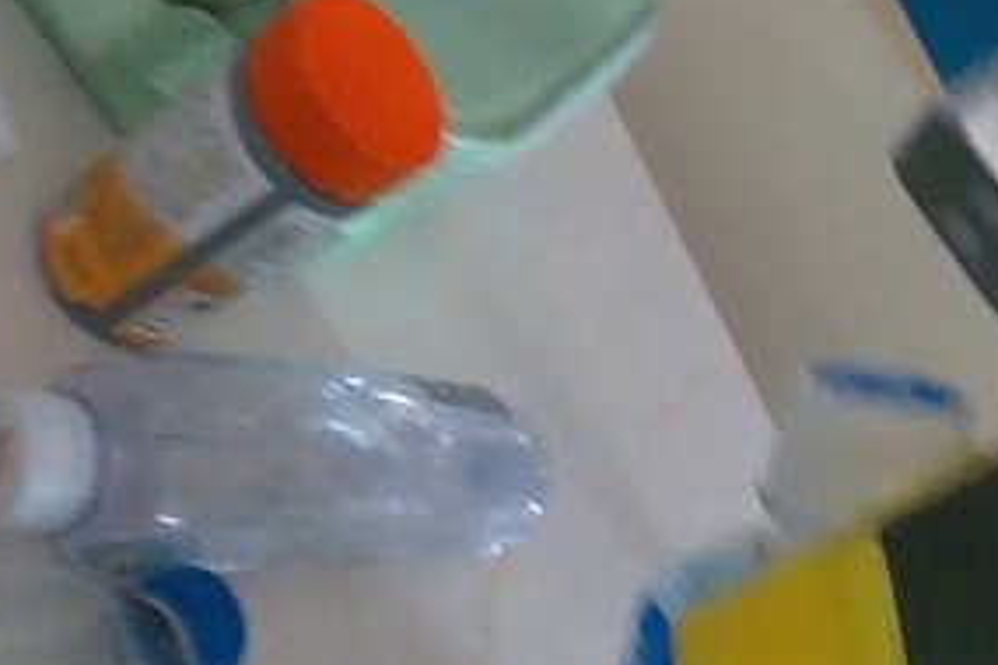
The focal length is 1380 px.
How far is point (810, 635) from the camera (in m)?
0.192
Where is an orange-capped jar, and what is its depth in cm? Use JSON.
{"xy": [239, 183], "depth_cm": 33.1}
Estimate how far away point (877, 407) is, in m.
0.204
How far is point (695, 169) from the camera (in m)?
0.740
